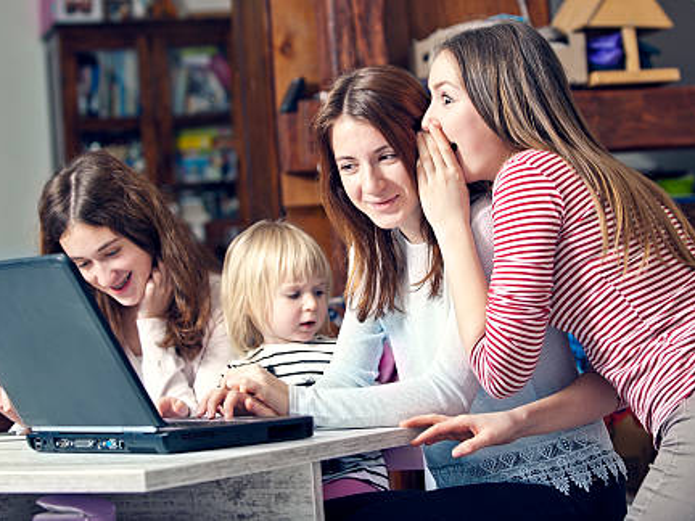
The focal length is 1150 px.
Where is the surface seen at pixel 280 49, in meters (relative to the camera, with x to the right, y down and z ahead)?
(-0.19, -0.61, 3.31)

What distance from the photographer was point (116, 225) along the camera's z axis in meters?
2.22

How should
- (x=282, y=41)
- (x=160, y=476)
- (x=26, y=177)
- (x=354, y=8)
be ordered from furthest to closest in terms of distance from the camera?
(x=26, y=177) > (x=282, y=41) > (x=354, y=8) > (x=160, y=476)

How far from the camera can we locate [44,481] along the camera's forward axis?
1121 millimetres

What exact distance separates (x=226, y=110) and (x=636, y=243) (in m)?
5.19

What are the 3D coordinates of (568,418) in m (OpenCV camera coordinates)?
(0.29, 0.21, 1.48)

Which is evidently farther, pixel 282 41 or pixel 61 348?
pixel 282 41

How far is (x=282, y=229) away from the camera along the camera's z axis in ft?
7.17

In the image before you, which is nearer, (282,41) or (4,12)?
(282,41)

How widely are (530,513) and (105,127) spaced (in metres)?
5.21

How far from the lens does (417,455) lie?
1.67 metres

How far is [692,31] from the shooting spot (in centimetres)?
366

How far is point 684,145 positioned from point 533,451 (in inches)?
62.2

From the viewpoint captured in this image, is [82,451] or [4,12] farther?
[4,12]

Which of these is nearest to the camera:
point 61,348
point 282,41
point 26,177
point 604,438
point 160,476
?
point 160,476

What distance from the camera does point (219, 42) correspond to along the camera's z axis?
6.34 metres

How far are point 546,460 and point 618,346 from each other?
0.70 ft

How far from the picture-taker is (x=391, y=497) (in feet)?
4.62

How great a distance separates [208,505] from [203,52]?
17.4 feet

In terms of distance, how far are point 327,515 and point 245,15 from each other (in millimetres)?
3031

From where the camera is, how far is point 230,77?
640cm

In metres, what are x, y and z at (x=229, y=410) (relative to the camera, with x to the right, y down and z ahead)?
(-0.15, 0.19, 1.44)

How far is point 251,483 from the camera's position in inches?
50.4
